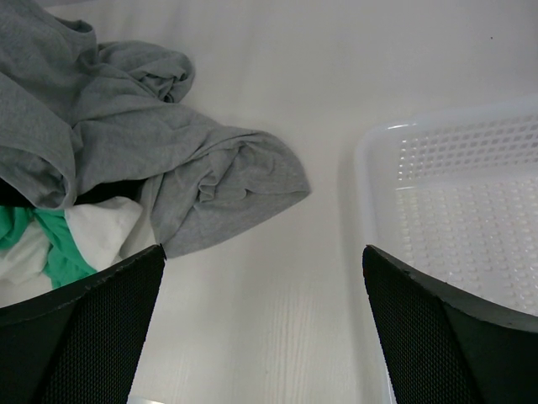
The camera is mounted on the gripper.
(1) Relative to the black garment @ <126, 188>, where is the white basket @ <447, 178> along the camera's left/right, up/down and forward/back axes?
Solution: Right by 0.424 m, up by 0.008 m and back by 0.080 m
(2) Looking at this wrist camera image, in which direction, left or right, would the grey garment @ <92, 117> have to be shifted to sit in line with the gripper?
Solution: Right
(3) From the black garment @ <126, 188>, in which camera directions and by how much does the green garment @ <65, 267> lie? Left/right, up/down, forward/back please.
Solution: Left by 0.082 m, down by 0.112 m and back by 0.012 m
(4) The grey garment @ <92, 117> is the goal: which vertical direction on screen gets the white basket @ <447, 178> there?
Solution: Up
